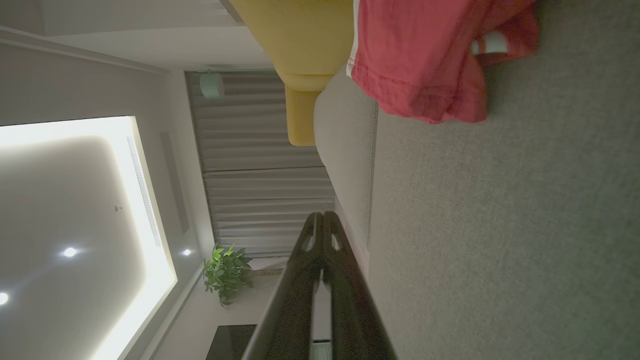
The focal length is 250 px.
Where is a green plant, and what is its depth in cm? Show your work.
Location: (227, 268)
Edge pixels: (205, 277), (248, 274)
Size in the image = sqrt((248 - 205)^2 + (277 - 274)^2) = 43 px
Real size ≈ 60.8 cm
Depth = focal length * real size / size in the image = 250 * 60.8 / 43 = 353.5 cm
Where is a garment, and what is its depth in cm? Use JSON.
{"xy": [414, 65], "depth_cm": 14.5}
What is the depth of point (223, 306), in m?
3.338
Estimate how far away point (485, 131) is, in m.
0.152
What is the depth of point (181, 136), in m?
3.517
